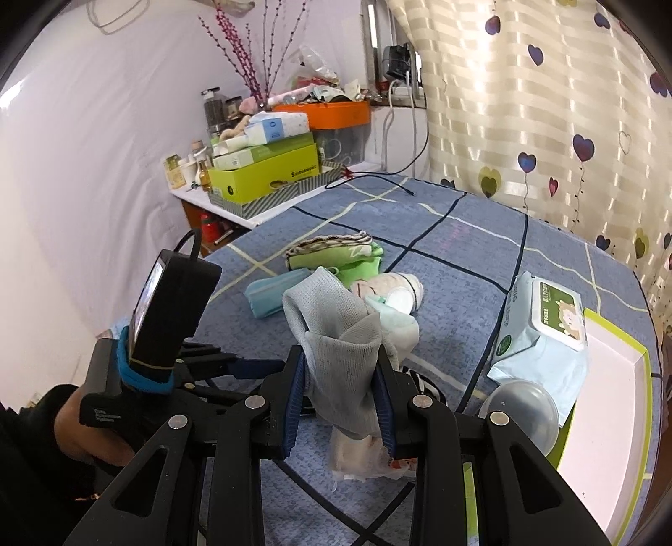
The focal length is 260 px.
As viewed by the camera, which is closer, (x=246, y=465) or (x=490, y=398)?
(x=246, y=465)

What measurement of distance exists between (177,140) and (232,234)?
502 millimetres

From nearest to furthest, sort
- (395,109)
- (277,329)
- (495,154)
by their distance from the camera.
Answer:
(277,329)
(495,154)
(395,109)

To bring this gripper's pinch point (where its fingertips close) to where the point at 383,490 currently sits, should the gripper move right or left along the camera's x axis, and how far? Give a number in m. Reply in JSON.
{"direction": "right", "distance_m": 0.036}

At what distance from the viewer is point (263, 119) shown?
495mm

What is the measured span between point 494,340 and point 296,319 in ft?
0.78

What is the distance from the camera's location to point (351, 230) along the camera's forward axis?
428mm

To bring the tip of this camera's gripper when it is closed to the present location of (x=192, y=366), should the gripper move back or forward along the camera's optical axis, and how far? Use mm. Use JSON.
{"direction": "forward", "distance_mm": 45}

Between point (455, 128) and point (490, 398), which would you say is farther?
point (455, 128)

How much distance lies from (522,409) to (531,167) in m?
0.53

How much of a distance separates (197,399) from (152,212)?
1.09 metres

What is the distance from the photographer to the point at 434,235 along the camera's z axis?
40.2cm

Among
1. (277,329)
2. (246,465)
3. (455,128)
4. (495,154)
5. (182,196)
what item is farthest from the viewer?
(182,196)

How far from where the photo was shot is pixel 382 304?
0.744 ft

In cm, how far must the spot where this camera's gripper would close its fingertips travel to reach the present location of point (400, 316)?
10.5

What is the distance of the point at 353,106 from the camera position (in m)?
0.60

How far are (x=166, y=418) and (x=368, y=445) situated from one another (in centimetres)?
13.3

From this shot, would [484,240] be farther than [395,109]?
No

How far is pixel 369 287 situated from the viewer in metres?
0.26

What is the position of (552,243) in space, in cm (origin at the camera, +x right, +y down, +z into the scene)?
(42.7, -8.2, 36.9)

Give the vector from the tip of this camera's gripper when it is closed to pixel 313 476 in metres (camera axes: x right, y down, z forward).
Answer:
(-0.019, 0.117, 0.036)

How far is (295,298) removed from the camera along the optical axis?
0.378 ft

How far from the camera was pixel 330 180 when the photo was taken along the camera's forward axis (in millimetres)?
643

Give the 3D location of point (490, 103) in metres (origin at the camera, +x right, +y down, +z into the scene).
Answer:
(0.350, -0.410, 0.395)

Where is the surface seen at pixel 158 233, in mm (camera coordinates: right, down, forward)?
(-773, -229, 926)

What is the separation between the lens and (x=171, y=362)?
0.11m

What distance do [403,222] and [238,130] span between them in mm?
648
